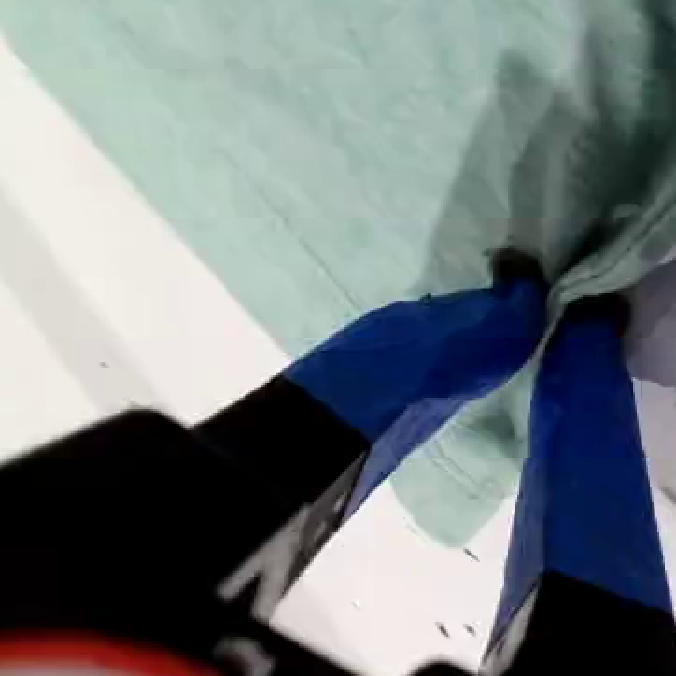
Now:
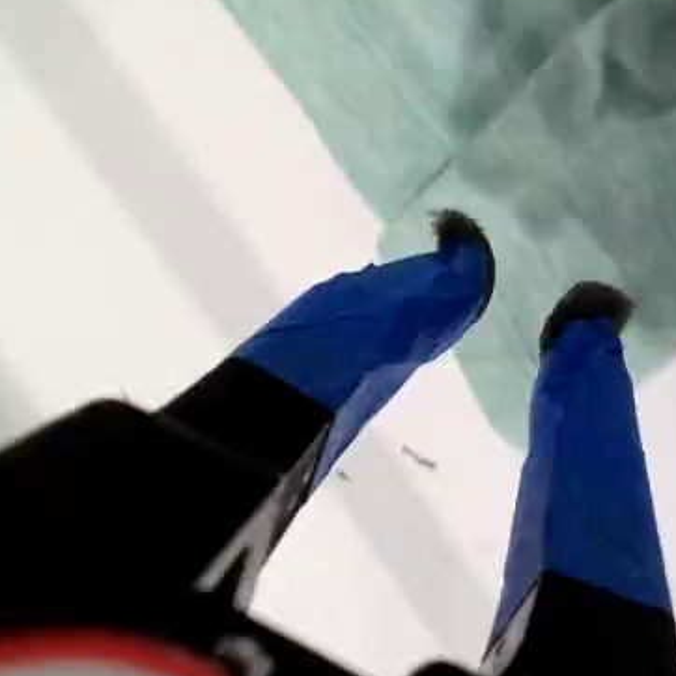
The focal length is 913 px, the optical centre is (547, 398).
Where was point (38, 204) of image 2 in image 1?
out of view
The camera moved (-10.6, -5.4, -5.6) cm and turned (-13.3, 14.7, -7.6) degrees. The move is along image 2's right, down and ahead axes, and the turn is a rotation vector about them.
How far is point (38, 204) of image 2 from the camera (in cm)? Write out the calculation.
Match in image 1: out of view, so can't triangulate
Depth by eye ≈ 32.8 cm
